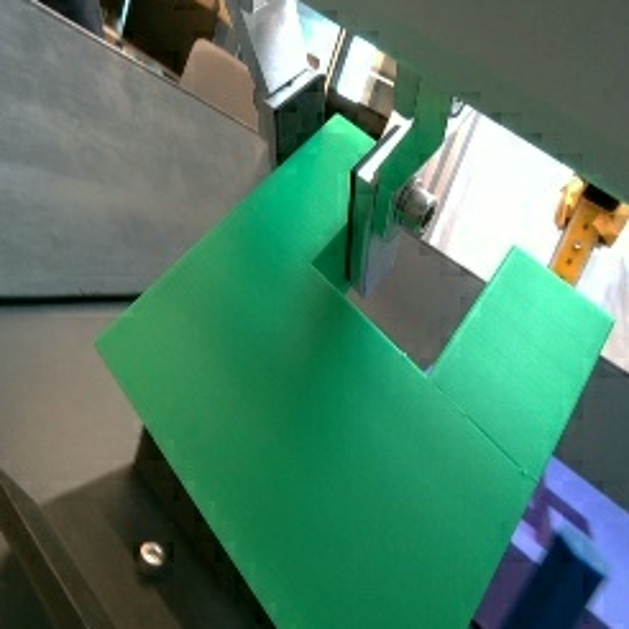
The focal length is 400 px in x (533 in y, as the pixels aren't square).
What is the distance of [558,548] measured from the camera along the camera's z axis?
16.5 centimetres

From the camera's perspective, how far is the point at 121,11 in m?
2.699

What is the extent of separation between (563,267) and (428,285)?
188 millimetres

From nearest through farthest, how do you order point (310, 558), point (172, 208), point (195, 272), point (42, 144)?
point (310, 558), point (195, 272), point (42, 144), point (172, 208)

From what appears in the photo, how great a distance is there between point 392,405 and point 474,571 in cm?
3.1

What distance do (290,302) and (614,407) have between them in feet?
1.755

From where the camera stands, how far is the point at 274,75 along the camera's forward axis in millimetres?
126

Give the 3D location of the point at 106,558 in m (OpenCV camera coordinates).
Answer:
(-0.091, 0.080, 0.172)

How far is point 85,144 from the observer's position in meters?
0.358

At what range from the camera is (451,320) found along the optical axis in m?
0.564

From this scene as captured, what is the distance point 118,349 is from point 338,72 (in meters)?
3.266

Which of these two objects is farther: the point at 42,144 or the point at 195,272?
the point at 42,144

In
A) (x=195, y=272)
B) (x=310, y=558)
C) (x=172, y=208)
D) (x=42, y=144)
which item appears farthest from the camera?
(x=172, y=208)

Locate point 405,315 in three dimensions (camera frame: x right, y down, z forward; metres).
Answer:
(0.133, 0.001, 0.588)

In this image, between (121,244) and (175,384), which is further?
(121,244)

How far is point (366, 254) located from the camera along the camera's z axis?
0.125 metres

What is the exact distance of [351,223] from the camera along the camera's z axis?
0.393ft

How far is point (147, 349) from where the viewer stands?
0.343ft

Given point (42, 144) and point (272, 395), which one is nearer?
point (272, 395)

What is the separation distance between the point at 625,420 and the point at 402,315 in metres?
0.284

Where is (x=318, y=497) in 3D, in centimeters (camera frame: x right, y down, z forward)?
(0.1, 3.1, 8.9)

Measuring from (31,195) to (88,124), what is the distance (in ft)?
0.290

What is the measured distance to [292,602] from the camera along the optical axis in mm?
81
